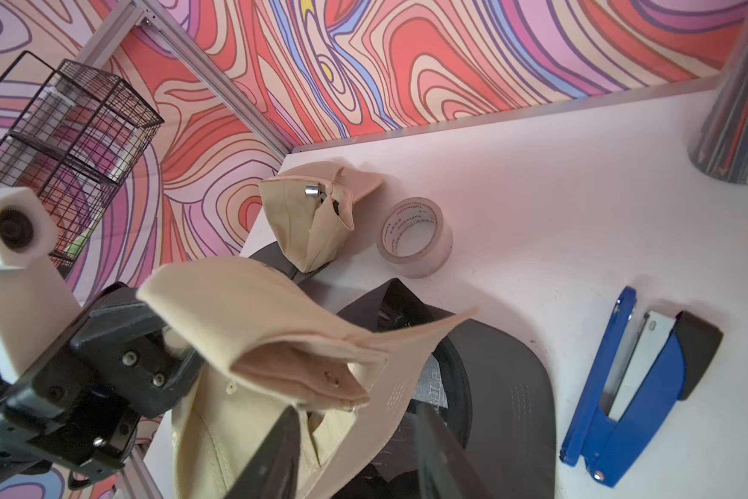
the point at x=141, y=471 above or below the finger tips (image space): Below
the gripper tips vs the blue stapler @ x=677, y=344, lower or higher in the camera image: Lower
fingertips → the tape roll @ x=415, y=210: 35.6 centimetres
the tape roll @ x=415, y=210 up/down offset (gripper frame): Down 4.6 centimetres
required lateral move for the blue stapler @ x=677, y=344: Right
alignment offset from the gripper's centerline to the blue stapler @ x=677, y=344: Right 25.2 centimetres, down 7.3 centimetres
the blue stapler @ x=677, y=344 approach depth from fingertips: 11.5 centimetres
